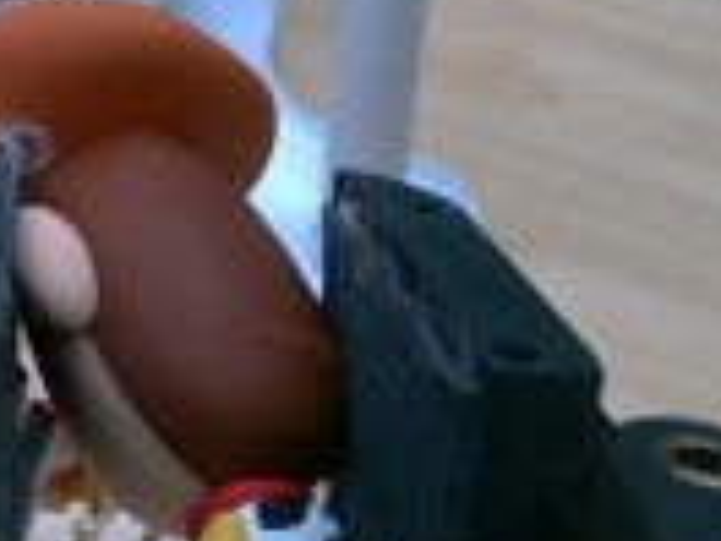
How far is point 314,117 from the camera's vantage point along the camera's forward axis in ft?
1.114

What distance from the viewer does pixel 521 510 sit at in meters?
0.081

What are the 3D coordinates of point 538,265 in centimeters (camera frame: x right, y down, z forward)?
(4.2, -0.2, 32.0)

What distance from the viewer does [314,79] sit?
1.211 feet

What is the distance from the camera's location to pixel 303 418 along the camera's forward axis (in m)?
0.095

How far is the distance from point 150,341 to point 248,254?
0.012 m

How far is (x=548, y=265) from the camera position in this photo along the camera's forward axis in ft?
1.049

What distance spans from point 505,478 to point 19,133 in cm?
5.9

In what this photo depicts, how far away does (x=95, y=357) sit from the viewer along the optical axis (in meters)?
0.096

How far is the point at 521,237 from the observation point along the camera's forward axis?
327mm

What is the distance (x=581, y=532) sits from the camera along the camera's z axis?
3.09 inches

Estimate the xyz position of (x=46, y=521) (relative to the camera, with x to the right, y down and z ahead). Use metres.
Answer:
(-0.069, 0.056, 0.256)

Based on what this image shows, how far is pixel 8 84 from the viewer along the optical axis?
0.111m

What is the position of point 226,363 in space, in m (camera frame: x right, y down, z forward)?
(-0.011, 0.007, 0.094)

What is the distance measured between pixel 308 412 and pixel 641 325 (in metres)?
0.223
